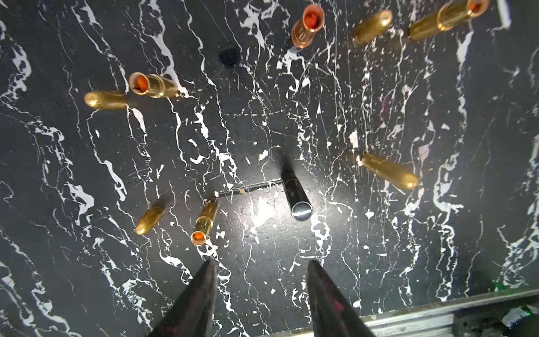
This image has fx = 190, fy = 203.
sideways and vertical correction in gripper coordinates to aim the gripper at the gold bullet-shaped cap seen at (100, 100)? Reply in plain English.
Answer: Move the gripper 156 millimetres to the left and 58 millimetres up.
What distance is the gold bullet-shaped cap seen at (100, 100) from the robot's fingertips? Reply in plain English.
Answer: Distance from the fingertips to the gold bullet-shaped cap seen at (100, 100): 208 millimetres.
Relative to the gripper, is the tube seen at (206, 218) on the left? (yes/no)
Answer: Yes.
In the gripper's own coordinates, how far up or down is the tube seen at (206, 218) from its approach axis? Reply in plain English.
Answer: The up/down move of the end effector in its own frame that lines it up with the tube seen at (206, 218) is 61 millimetres down.
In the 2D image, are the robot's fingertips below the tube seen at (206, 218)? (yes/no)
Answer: Yes.
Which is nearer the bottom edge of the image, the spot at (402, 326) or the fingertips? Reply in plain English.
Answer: The spot at (402, 326) is closer to the bottom edge than the fingertips.
